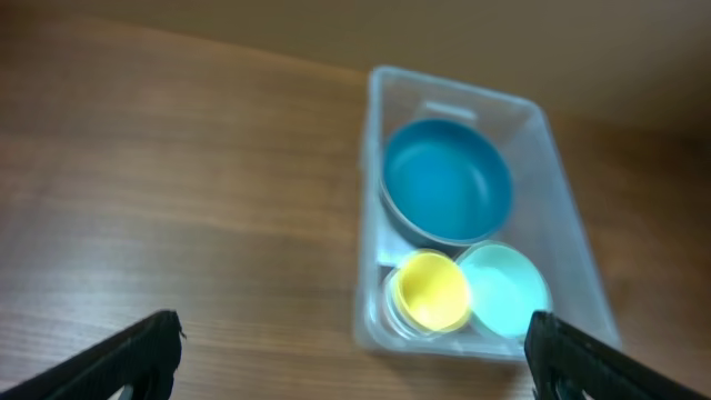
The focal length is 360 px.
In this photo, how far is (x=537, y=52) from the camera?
2.225 feet

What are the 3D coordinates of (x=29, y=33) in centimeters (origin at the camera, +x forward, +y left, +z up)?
(57.9, 53.0, 27.1)

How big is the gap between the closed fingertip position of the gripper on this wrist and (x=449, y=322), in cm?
27.7

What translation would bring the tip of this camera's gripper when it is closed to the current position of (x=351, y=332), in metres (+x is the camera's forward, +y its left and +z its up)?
(0.355, 0.005, -0.131)

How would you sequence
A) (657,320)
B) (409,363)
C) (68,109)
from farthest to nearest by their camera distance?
1. (657,320)
2. (68,109)
3. (409,363)

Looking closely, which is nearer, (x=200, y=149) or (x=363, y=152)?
(x=200, y=149)

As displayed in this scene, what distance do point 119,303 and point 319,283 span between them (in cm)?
23.1

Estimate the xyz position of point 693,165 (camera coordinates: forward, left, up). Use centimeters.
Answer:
(82.1, -77.5, 8.3)

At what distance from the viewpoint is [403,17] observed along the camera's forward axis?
62.5cm

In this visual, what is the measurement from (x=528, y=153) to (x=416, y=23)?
11.77 inches

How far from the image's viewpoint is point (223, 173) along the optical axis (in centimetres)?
52.8

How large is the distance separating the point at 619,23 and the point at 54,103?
3.036 feet

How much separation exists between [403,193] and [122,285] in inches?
15.21

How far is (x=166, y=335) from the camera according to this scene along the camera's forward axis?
3.47 inches

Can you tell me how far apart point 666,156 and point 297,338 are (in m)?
0.91

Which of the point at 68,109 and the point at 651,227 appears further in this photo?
the point at 651,227

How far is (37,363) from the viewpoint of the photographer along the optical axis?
36.2 centimetres

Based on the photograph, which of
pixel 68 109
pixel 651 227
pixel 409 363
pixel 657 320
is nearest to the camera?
pixel 409 363

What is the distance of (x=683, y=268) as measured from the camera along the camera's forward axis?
64.2 cm

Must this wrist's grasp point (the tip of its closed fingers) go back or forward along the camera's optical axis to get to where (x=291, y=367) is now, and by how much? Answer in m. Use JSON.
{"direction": "forward", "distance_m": 0.319}

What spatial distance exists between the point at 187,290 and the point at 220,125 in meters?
0.27

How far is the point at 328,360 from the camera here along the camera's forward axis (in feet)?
1.40

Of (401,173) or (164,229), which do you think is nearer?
(164,229)

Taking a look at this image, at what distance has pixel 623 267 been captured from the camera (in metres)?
0.61

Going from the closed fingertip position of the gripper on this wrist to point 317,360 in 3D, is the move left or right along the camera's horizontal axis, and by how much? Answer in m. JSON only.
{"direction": "left", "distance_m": 0.046}

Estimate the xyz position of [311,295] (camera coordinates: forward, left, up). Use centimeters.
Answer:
(46.4, 5.8, -12.1)

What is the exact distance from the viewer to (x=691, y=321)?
22.92 inches
